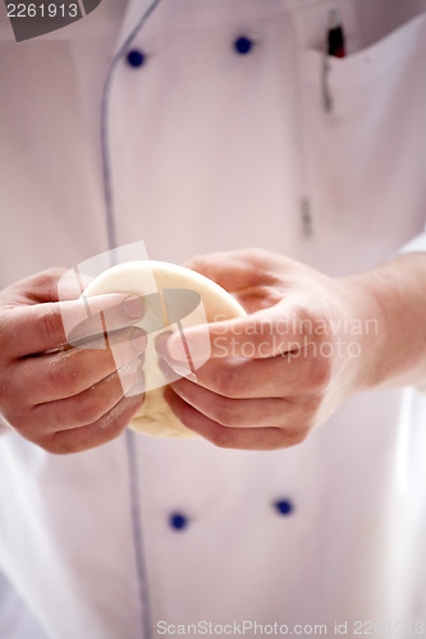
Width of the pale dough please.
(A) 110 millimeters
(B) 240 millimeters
A
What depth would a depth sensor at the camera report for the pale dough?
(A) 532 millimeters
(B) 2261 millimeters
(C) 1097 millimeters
A
